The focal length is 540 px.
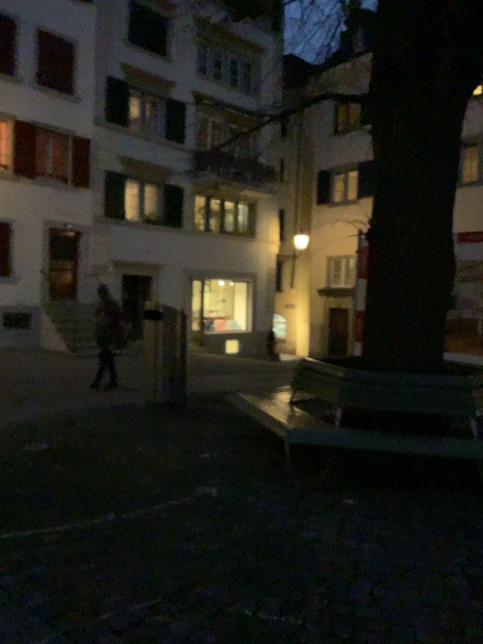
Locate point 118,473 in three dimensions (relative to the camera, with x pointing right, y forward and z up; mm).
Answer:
(-817, 3613, -1056)

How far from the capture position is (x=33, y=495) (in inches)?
123

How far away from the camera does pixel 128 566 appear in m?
2.35

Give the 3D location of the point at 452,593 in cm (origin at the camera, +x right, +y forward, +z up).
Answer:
(89, 226, -116)

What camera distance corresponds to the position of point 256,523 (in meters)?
2.89

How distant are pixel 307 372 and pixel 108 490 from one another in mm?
1820

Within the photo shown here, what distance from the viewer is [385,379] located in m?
3.79

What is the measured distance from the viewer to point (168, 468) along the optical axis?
374 cm

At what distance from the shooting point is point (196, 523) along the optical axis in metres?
2.87

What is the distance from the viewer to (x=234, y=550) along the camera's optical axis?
2.56m

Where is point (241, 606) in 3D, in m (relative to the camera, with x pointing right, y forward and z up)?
(0.00, 2.09, -1.12)

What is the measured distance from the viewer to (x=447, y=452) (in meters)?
3.42

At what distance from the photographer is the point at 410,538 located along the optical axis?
9.00 feet

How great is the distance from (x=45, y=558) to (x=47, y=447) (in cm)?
184
